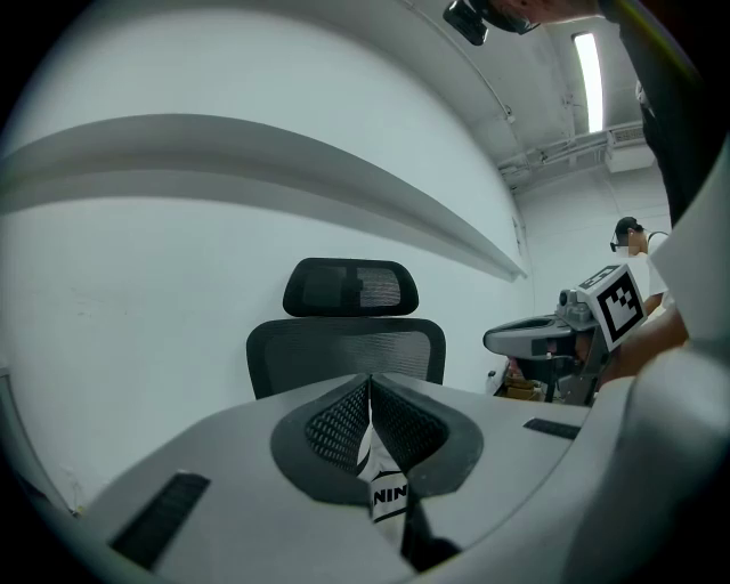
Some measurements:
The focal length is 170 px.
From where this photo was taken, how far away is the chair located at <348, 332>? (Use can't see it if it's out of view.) approx. 0.450 metres
